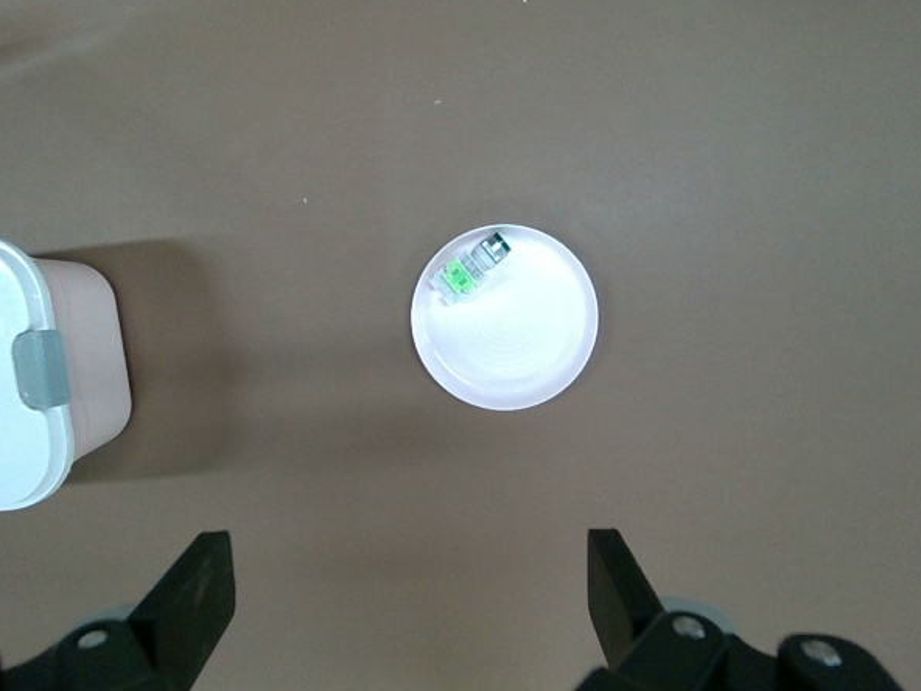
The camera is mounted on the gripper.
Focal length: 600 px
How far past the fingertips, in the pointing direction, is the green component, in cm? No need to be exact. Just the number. 43
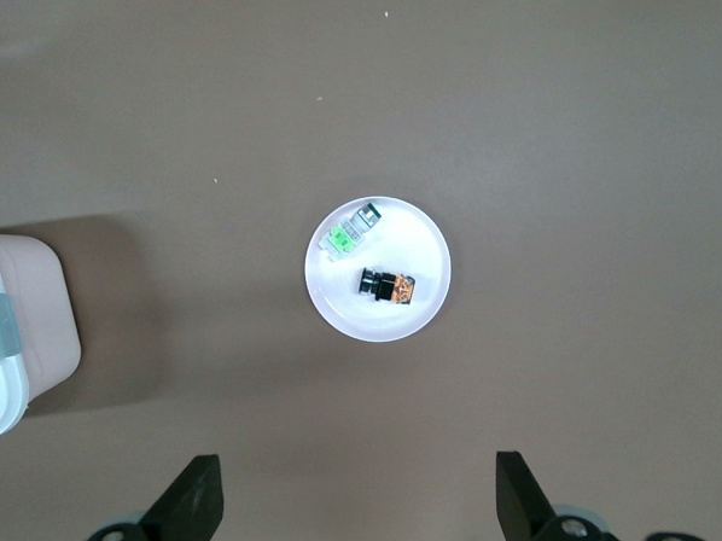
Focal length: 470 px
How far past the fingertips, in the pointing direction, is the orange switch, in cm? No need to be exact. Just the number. 42
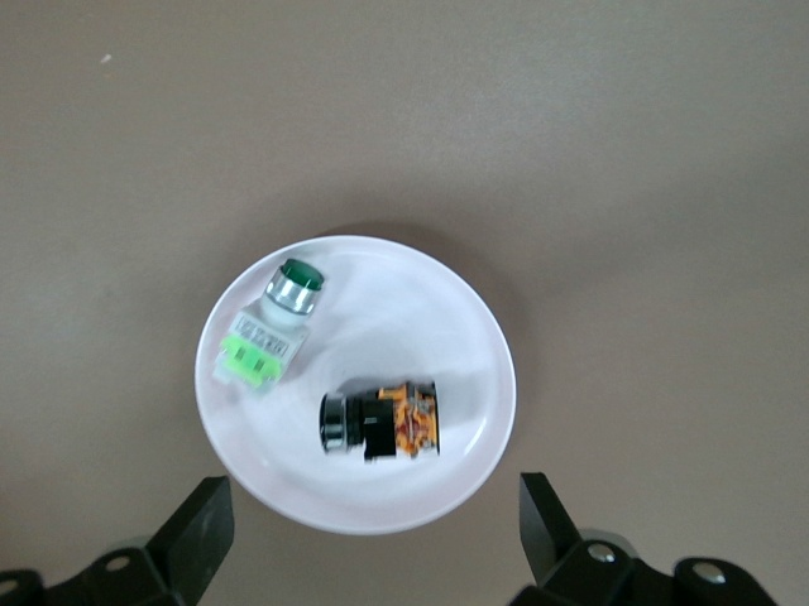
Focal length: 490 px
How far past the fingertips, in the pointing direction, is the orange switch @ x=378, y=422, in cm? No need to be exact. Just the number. 11
